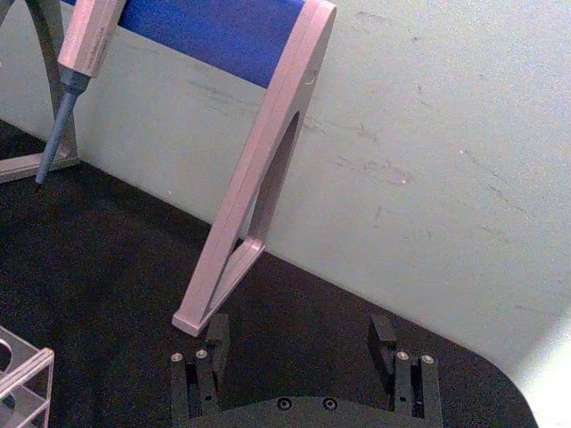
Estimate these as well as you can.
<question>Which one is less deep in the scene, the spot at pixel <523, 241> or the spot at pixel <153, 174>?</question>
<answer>the spot at pixel <523, 241></answer>
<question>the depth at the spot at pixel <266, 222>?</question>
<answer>about 16.0 inches</answer>
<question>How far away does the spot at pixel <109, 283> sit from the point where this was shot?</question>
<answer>about 12.6 inches</answer>
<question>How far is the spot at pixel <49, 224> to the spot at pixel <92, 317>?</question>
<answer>about 5.3 inches</answer>
